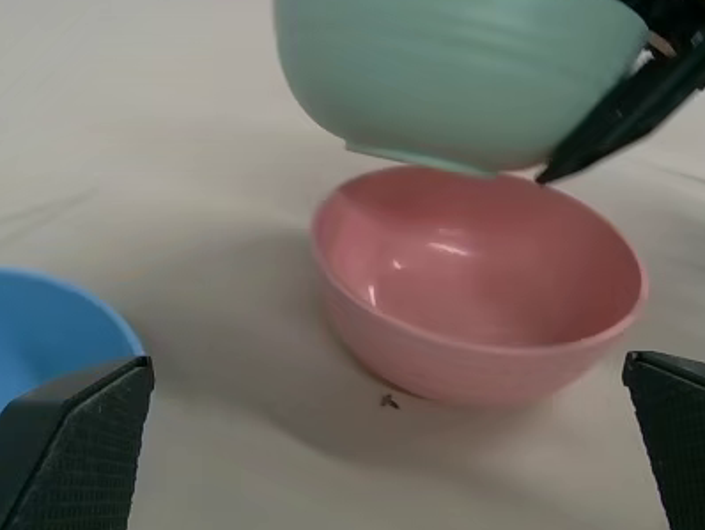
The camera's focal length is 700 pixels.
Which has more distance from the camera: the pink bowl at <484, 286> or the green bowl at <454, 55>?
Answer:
pink bowl
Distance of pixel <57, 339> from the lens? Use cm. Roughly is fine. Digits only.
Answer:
24
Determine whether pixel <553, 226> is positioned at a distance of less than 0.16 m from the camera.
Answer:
no
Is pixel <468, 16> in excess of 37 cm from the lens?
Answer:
no
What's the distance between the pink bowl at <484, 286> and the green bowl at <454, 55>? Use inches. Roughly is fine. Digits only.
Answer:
5
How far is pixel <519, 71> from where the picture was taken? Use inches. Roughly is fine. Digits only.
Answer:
8
